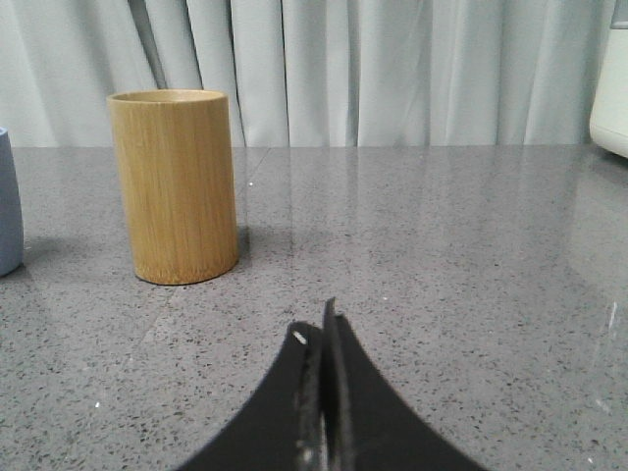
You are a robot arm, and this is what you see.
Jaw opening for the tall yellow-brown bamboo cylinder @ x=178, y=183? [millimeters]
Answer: Probably around 78 millimeters.
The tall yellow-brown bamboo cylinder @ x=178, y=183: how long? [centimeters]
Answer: Approximately 15.1 centimeters.
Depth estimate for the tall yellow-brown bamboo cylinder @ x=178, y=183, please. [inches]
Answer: The tall yellow-brown bamboo cylinder @ x=178, y=183 sits about 12.8 inches away.
